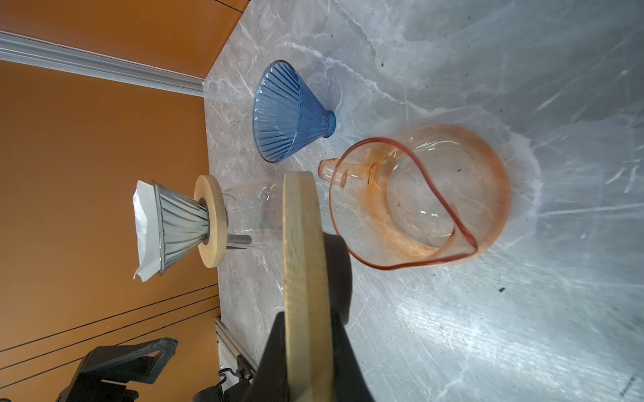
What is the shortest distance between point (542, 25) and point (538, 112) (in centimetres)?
4.8

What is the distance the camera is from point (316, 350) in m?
0.060

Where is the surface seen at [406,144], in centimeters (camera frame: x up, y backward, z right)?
(4.3, -20.8, 8.5)

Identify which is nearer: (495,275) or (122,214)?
(495,275)

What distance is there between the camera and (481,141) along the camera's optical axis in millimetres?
164

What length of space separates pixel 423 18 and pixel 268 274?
1.374ft

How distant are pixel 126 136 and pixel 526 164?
0.835 m

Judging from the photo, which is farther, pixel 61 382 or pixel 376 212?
pixel 61 382

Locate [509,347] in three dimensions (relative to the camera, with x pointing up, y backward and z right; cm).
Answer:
(-10.1, -15.9, 13.8)

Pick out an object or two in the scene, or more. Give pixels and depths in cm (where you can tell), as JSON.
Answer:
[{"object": "grey dripper", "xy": [177, 226], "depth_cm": 25.8}, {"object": "clear carafe", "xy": [250, 212]}]

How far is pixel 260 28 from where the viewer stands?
1.327 feet

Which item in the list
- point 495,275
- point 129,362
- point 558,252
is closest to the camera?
point 558,252

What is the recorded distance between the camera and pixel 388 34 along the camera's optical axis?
215 mm

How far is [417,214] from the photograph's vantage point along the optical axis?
20.4 centimetres

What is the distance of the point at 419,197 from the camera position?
20.1 centimetres

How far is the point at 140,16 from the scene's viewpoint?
48.7 cm

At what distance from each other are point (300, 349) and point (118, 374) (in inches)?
10.83

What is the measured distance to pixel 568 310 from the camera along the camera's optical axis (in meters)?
0.136
